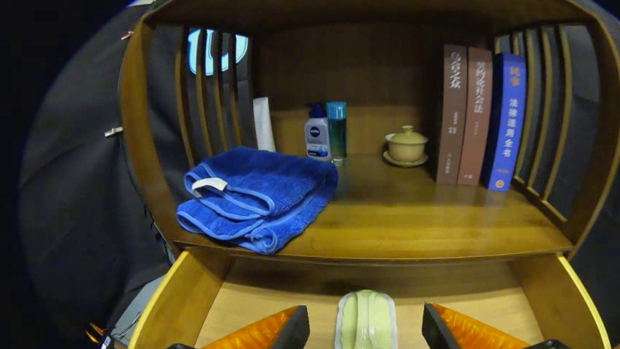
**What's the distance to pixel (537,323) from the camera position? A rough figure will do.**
5 inches.

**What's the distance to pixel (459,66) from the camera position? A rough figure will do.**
10 inches.

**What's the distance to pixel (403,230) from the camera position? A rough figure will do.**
10 inches.

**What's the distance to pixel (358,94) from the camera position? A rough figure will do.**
19 inches.

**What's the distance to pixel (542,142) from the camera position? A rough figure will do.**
9 inches.

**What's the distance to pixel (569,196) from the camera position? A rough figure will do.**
7 inches.

